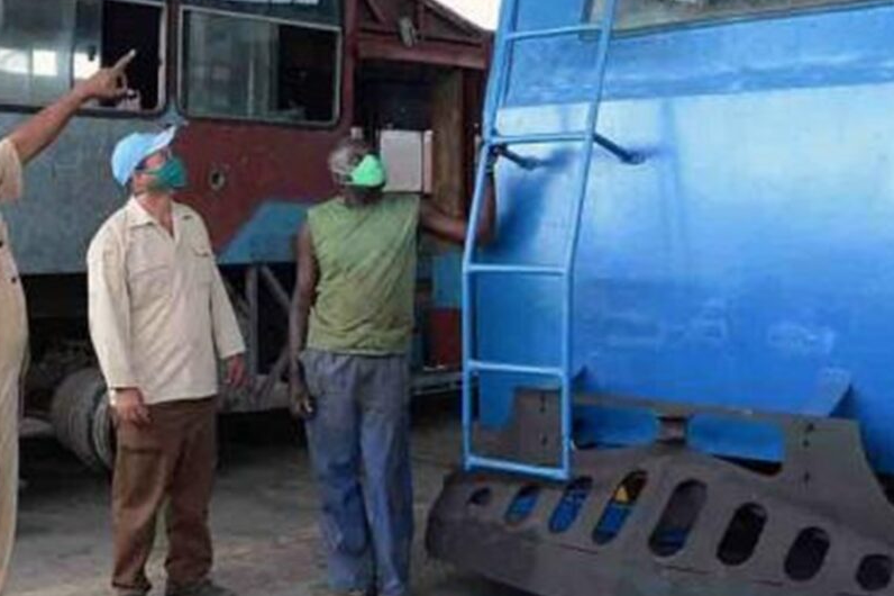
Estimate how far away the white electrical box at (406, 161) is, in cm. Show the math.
Edges: (406, 129), (406, 192)
Actual size ~ 35.4 cm
Apparent size = 192 - 129 = 63 px
Focal length ~ 1460 px
Depth = focal length * actual size / apparent size = 1460 * 35.4 / 63 = 820.4 cm
